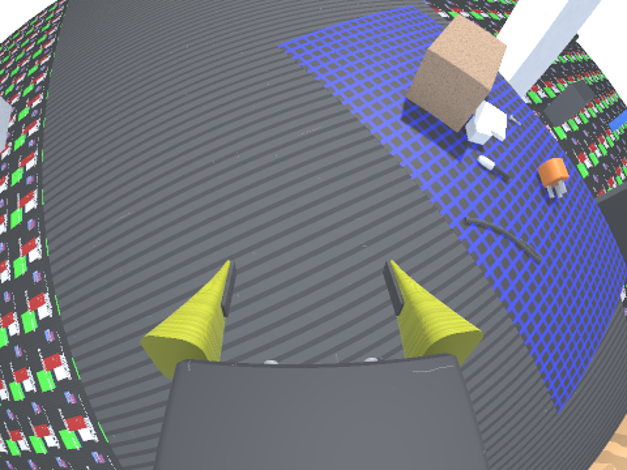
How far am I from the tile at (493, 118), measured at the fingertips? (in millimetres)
365 millimetres in a straight line.
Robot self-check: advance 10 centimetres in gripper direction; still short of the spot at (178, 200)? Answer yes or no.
yes
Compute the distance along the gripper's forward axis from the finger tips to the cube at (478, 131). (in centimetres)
Around 19.6 centimetres to go.
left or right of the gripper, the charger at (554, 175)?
Going by the photo, right.
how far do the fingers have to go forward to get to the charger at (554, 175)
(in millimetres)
That'd be 150 millimetres.
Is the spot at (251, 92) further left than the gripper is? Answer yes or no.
yes
